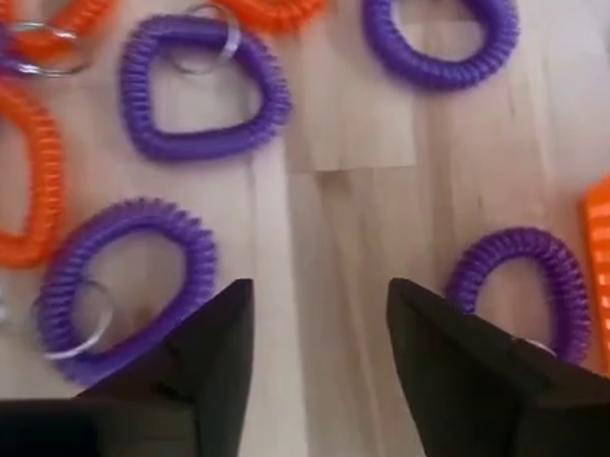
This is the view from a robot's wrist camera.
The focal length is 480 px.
tool tip to the purple spring keychain at 437,74, distance please -> 8.8 cm
how far in front of the tool tip is the small purple keychain at 168,31, along the approach -> 6.2 cm
What is the forward (approach-axis) distance from the jaw tips to the orange keychain at 269,15? -> 6.9 cm
From the wrist camera view, is the small purple keychain at 168,31 on the gripper's left side? Return a boolean. -> true
Could you tell me how far to the left or right the orange keychain at 269,15 is from the fingers? -> left by 1.5 cm
